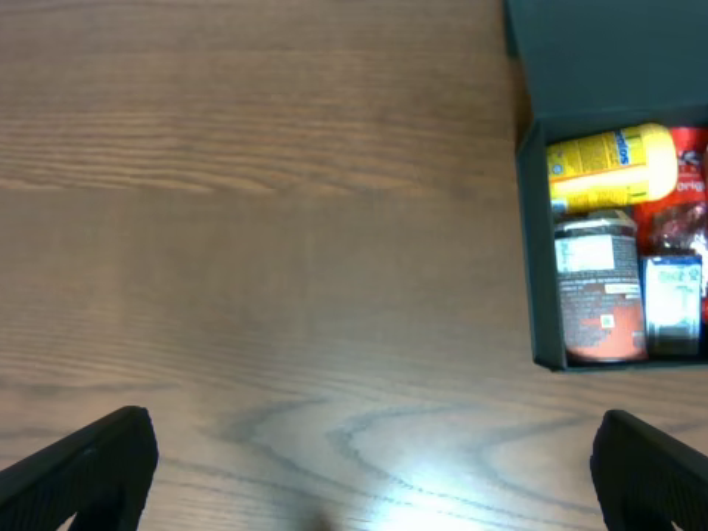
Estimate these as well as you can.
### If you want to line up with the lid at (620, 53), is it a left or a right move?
Right

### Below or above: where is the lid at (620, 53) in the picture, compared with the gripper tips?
Above

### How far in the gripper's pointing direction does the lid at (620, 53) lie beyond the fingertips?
About 319 millimeters

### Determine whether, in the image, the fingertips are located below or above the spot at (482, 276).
Below

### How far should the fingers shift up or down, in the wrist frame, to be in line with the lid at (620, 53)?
Up by 58 millimeters

